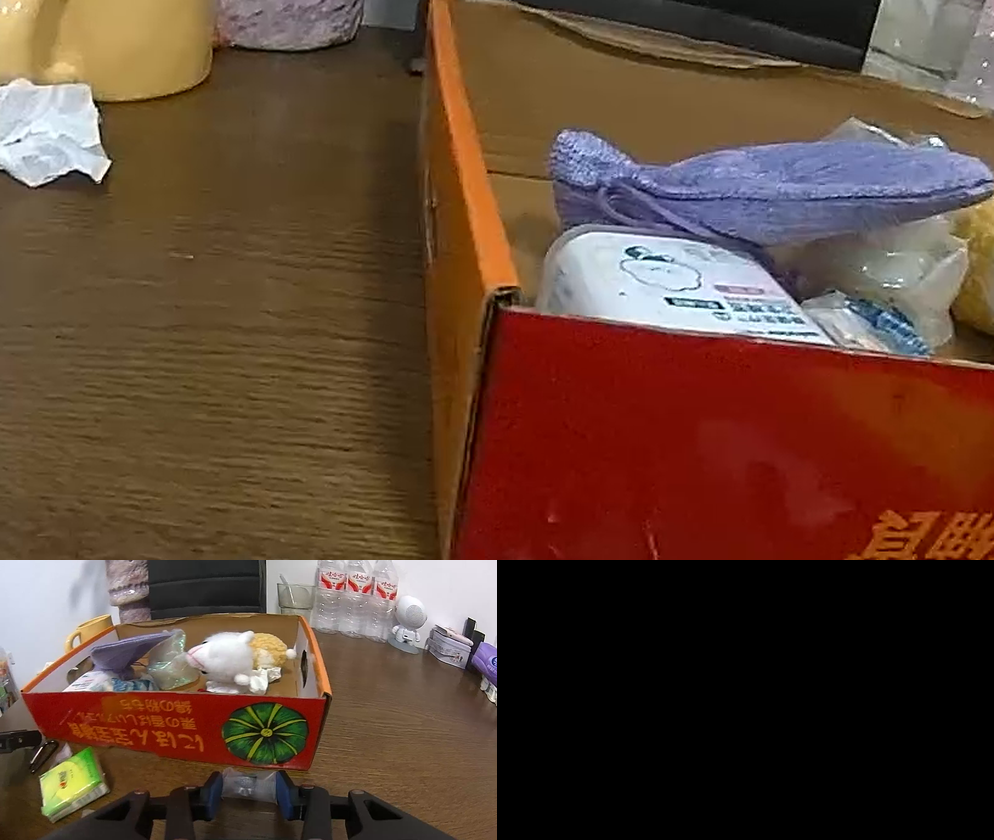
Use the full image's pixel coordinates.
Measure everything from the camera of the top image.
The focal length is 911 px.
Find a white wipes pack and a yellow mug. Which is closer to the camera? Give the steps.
White wipes pack: at (662, 281), depth ≈ 21.2 cm
Yellow mug: at (114, 8), depth ≈ 37.0 cm
Depths: 21.2 < 37.0
Closer: white wipes pack
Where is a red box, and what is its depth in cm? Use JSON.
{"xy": [772, 495], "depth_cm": 16.2}
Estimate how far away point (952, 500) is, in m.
0.17
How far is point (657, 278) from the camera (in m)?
0.21
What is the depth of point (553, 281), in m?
0.23
